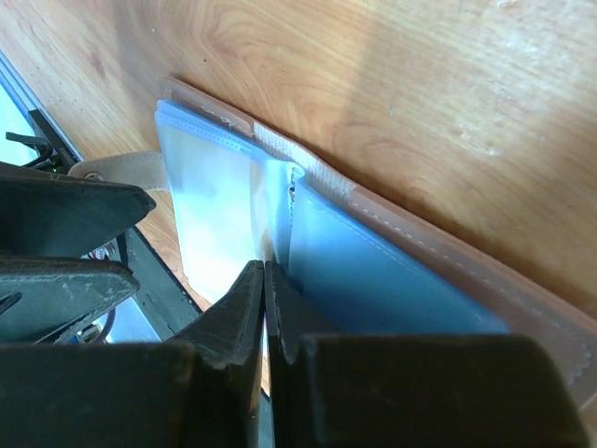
Estimate how far from the lens the point at (189,138) is. [millimeters] Just the number.
Answer:
145
Check if the point at (68,147) is closer to camera than the point at (250,343). Write 1 for yes and 0 for no.
Answer:
0
From the camera, how far is the point at (551,193)? [millimeters] Just the number.
Answer:
72
What distance separates the point at (248,254) from the camera? [millimeters] Just the number.
Answer:
151
What distance is the point at (311,306) from the camera at? [millimeters] Just the number.
Answer:
98
Say the depth of the point at (432,252). [millimeters] Just the number.
Answer:
92
Between the point at (432,252) and the point at (189,138), what's the distance? [millimeters] Just the number.
Answer:
96
